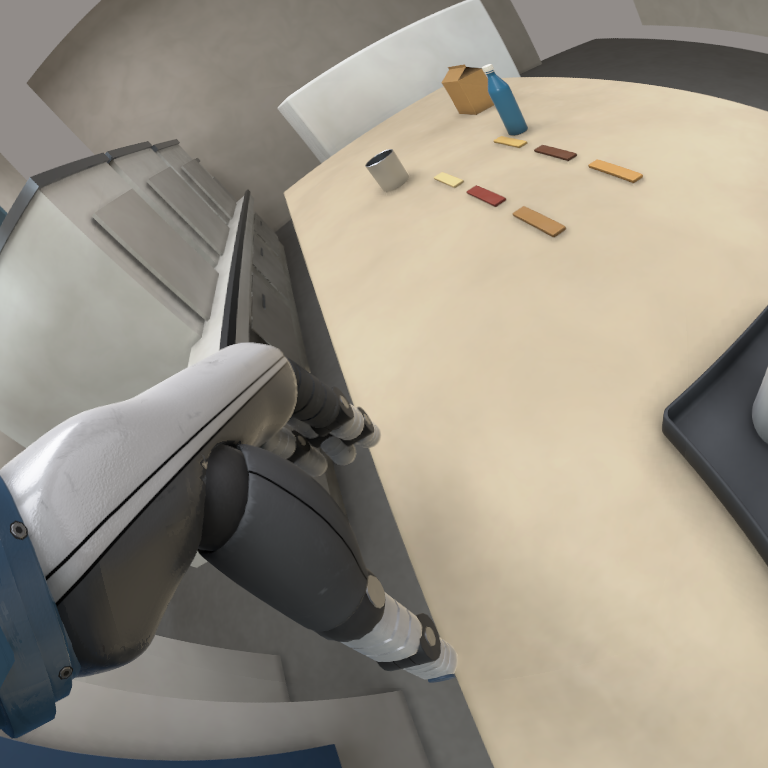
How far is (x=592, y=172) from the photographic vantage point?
0.577 m

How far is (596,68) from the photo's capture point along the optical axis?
9.619 feet

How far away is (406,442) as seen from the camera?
47.6 centimetres

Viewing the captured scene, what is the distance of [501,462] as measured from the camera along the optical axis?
39.0cm

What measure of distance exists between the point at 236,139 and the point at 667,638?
5.050m

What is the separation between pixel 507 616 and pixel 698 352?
1.092ft

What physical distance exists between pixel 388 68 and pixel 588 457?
2.164 metres

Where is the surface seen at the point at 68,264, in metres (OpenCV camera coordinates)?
(-1.268, -0.480, 1.142)

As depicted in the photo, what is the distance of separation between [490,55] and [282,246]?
9.565 ft

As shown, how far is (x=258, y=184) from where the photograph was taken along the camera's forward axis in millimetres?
4134

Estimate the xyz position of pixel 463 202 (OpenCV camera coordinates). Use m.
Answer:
(0.167, -0.382, 0.742)

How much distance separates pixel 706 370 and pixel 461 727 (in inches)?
46.17

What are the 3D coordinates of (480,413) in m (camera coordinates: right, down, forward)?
(0.112, 0.034, 0.440)

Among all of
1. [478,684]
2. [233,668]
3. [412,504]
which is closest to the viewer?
[478,684]

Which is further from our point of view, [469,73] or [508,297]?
[469,73]

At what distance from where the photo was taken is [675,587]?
0.225 m

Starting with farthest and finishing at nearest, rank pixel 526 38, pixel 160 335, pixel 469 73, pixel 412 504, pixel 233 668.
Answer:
pixel 526 38 > pixel 160 335 > pixel 233 668 > pixel 469 73 > pixel 412 504

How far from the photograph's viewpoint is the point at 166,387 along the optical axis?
9.9 cm

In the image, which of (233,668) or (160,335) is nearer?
(233,668)

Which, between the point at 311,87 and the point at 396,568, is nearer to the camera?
the point at 396,568

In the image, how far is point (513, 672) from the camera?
259 millimetres

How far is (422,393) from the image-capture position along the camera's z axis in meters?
0.507

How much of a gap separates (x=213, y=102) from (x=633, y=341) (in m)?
4.873
